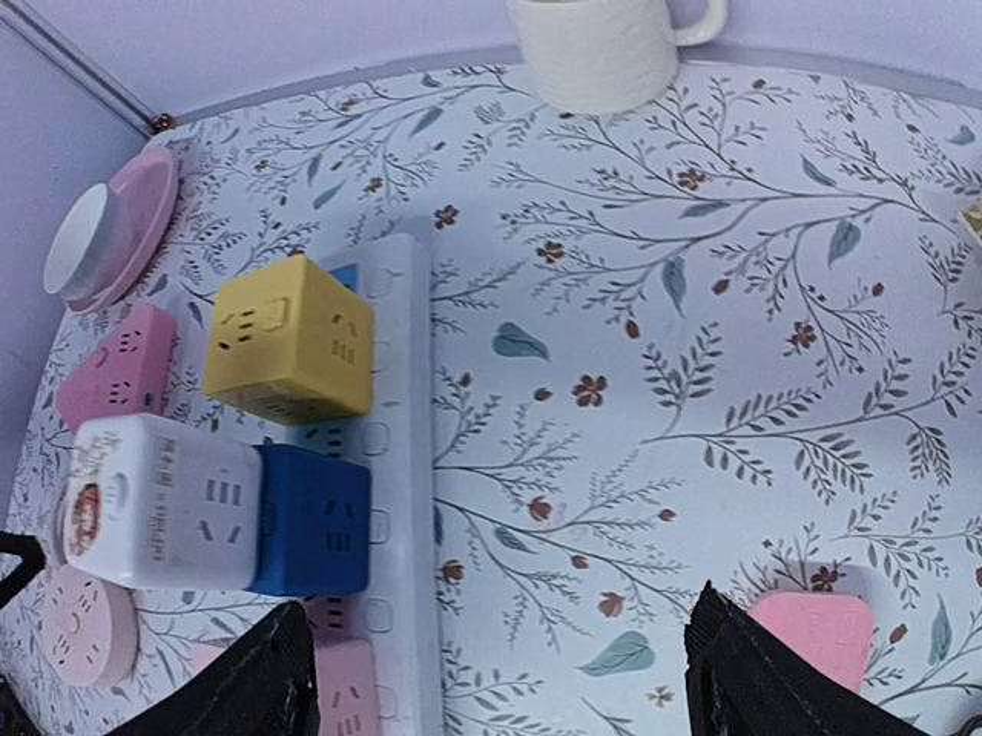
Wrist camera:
Robot self-check: advance 500 mm in gripper direction; still short of the white mug?
a: Yes b: No

b: No

Which way must you shift to be aligned with the yellow cube: left or right?
a: right b: left

b: left

how much do we translate the arm in the plane perpendicular to the gripper's axis to target the white mug
a: 58 mm left, 136 mm up b: 58 mm right, 136 mm up c: 58 mm left, 136 mm down d: 58 mm right, 136 mm down

b: 58 mm right, 136 mm up

How far must the jaws travel forward to reach the level of the yellow cube?
a: 123 mm b: 68 mm

a: 123 mm

In the wrist camera, up or down from the end effector centerline, how far is the yellow cube? Use mm.

10 mm up.

